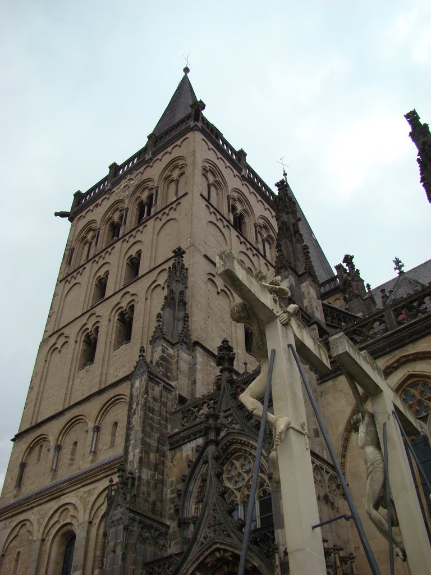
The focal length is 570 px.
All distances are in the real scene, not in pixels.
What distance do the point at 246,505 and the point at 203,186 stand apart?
15.8 m

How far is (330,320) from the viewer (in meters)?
19.0

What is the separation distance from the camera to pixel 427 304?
14609mm

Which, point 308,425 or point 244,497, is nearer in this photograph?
point 308,425

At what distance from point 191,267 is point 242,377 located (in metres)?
7.57

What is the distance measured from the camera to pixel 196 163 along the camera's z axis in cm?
2450

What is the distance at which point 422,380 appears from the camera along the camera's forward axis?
1016 centimetres

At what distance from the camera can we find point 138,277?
2180cm

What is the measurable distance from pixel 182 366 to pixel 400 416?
9.54 metres

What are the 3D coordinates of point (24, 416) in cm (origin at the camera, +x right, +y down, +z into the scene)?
(-711, 481, 2108)

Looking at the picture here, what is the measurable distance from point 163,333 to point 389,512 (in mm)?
11054

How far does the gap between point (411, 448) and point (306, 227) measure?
33230mm

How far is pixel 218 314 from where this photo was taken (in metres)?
19.6

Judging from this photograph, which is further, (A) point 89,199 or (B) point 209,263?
(A) point 89,199

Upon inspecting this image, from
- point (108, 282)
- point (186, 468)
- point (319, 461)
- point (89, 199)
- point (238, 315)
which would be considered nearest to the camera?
point (238, 315)

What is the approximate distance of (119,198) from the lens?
90.3ft

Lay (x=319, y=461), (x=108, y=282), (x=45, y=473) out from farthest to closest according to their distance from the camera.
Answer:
(x=108, y=282), (x=45, y=473), (x=319, y=461)

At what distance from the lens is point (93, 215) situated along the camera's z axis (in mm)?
28266

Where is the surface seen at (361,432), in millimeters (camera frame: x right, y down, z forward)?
(1481, 1470, 5738)

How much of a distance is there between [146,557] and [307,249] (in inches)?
432

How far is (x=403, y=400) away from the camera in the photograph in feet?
33.4

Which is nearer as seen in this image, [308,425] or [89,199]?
[308,425]

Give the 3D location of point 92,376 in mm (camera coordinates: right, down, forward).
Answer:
(-4306, 3124, 19891)
